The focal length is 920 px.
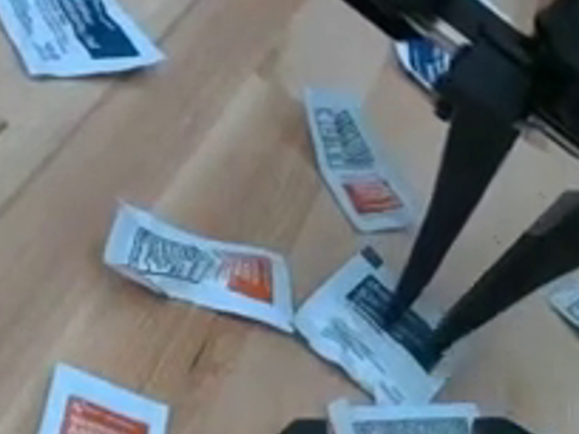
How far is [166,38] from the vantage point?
348 millimetres

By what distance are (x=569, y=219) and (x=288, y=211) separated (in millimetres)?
92

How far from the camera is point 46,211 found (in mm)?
263

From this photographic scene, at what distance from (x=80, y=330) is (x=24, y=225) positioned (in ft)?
0.118

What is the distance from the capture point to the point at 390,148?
0.368 metres

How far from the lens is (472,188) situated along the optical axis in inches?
11.20

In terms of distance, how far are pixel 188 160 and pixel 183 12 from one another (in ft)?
0.276

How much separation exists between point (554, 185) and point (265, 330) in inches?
7.72

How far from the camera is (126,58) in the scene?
323 mm

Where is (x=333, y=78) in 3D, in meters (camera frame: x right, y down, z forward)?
(0.018, -0.056, 0.385)

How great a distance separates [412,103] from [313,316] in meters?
0.149

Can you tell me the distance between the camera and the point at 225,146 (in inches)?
12.67

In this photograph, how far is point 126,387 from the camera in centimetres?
23.5

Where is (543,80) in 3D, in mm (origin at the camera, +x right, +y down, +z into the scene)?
(75, -40, 275)

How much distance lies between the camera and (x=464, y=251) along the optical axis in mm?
347

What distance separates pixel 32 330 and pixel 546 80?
162mm

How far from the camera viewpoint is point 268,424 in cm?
24.8

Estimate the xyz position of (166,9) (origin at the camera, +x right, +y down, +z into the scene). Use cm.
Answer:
(-4.7, -7.8, 36.1)
